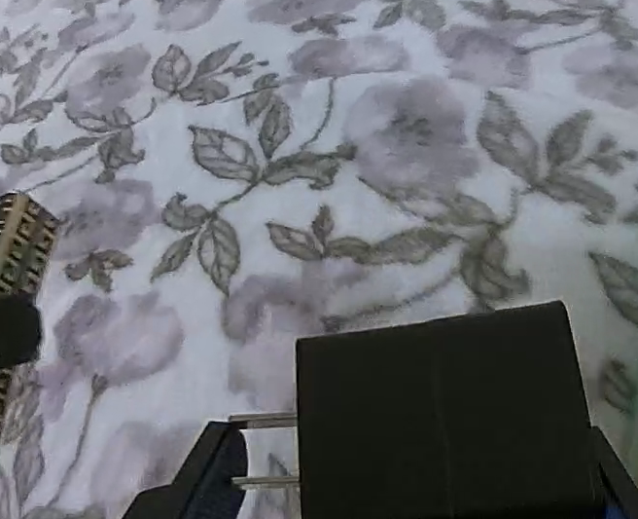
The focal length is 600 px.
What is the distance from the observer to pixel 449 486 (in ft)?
0.294

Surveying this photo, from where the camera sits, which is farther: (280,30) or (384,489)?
(280,30)

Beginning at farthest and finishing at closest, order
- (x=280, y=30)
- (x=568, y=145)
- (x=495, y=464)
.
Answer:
1. (x=280, y=30)
2. (x=568, y=145)
3. (x=495, y=464)

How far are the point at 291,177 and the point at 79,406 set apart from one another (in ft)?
0.464

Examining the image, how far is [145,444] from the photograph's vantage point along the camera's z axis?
219mm

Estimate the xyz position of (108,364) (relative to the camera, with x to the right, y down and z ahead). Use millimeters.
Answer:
(-91, 44, 243)

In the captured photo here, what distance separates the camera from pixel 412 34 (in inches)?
13.02

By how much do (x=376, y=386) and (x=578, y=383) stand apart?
0.035 meters

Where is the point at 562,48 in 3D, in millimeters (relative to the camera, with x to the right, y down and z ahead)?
(135, -121, 304)

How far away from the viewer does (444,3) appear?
345mm

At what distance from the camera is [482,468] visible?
9.0cm

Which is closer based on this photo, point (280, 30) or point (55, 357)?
point (55, 357)

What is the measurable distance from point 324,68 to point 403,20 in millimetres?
61

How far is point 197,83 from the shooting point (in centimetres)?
33.9

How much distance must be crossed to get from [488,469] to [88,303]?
22.0 cm

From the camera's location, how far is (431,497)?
0.293ft

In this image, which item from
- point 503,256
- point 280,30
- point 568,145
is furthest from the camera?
point 280,30

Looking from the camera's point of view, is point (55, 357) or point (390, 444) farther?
point (55, 357)

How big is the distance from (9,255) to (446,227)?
172 millimetres

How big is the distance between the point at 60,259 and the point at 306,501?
0.230 metres

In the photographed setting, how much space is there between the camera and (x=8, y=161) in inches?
13.24

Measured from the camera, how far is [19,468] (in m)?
0.221

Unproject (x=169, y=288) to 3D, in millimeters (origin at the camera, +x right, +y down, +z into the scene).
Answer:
(-66, 13, 259)
